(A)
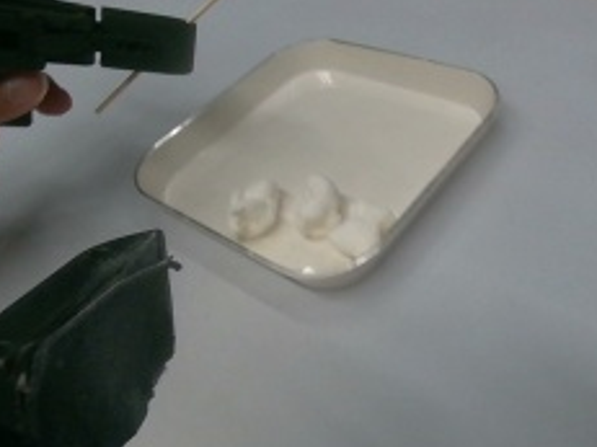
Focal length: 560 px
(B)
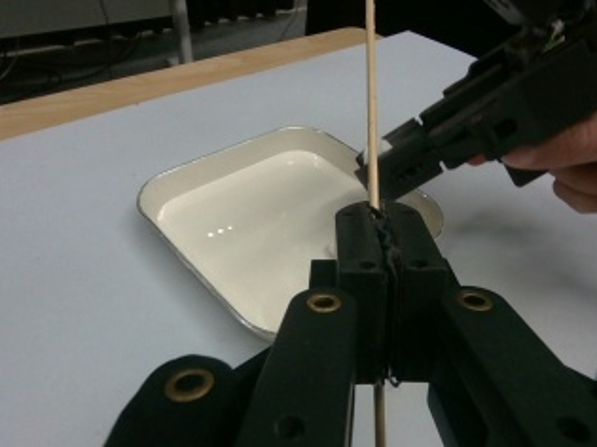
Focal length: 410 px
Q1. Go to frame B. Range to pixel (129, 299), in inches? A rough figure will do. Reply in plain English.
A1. That's 9 in.

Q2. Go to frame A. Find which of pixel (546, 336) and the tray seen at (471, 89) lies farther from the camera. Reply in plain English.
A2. The more distant is the tray seen at (471, 89).

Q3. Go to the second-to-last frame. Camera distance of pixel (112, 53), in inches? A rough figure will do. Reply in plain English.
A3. It's 10 in away.

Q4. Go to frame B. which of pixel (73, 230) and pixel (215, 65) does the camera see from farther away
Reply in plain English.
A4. Pixel (215, 65).

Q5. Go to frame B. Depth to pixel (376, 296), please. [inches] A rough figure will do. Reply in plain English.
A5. I'd estimate 3 in.

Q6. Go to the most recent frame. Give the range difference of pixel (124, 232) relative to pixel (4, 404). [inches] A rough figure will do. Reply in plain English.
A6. Pixel (124, 232) is 3 in farther back.

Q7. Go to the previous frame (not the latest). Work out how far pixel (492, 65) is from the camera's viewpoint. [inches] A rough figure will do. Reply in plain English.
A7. Around 12 in.

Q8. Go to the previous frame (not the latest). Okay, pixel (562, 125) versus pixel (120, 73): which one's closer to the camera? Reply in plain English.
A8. Pretty sure it's pixel (562, 125).

